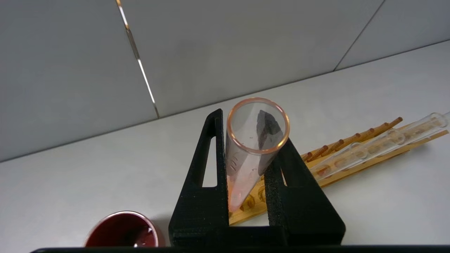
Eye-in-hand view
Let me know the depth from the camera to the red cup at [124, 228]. 305 mm
